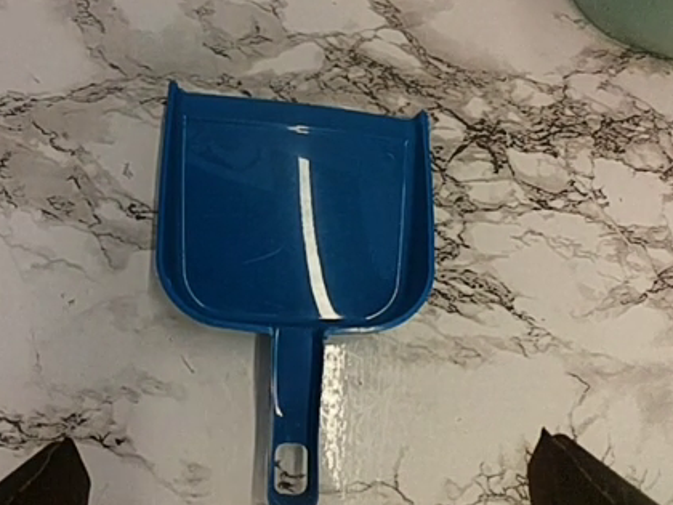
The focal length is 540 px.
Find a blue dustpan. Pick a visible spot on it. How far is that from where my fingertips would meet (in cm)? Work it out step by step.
Where the fingertips would meet: at (308, 478), depth ≈ 9.3 cm
Blue dustpan: at (298, 238), depth ≈ 23.6 cm
Ahead = object depth - fingertip depth = 23.6 - 9.3 = 14.3 cm
Right of the fingertips ≈ -0.3 cm
Down from the fingertips ≈ -3.5 cm
Straight-line distance = √(ahead² + right² + down²) = √(14.3² + (-0.3)² + (-3.5)²) = 14.7 cm
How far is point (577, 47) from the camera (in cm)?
31.5
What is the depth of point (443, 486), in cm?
21.1
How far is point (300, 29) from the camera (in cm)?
28.5
